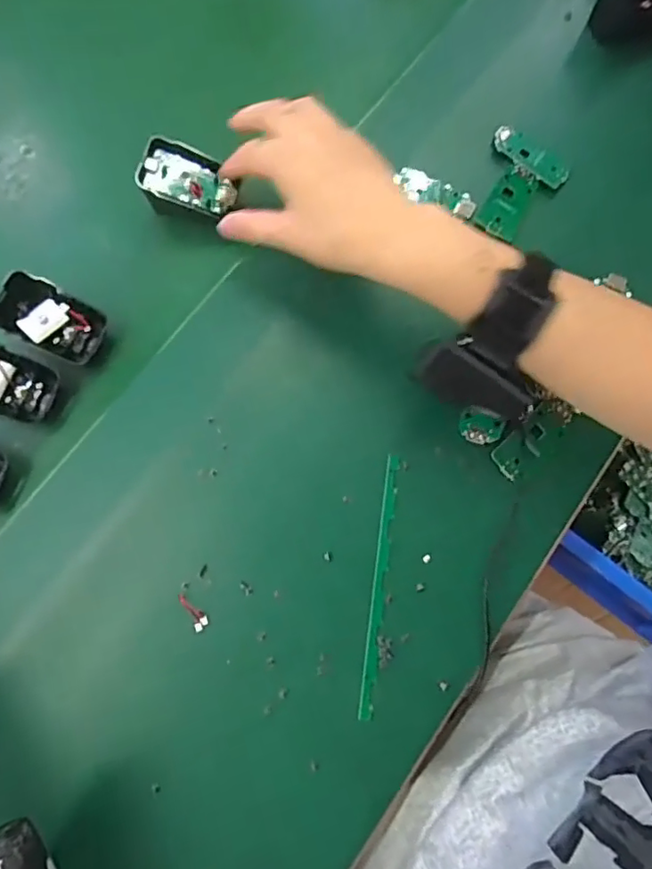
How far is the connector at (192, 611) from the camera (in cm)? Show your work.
Edge pixels: (181, 594), (201, 632)
Physical size ~ 2.7 cm
Size in pixels = sqrt((201 - 181)**2 + (632 - 594)**2) = 43 px
Focal length ~ 560 px
Distance from the camera = focal length * physical size / size in pixels = 560 * 2.7 / 43 = 35.2 cm
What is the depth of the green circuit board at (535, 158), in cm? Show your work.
Edge pixels: (494, 132), (565, 183)
Physical size ~ 6.7 cm
Size in pixels = sqrt((565 - 494)**2 + (183 - 132)**2) = 87 px
Distance from the camera = focal length * physical size / size in pixels = 560 * 6.7 / 87 = 43.1 cm
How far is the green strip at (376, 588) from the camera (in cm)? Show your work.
Edge pixels: (394, 455), (364, 721)
Physical size ~ 17.4 cm
Size in pixels = sqrt((394 - 364)**2 + (721 - 455)**2) = 268 px
Distance from the camera = focal length * physical size / size in pixels = 560 * 17.4 / 268 = 36.4 cm
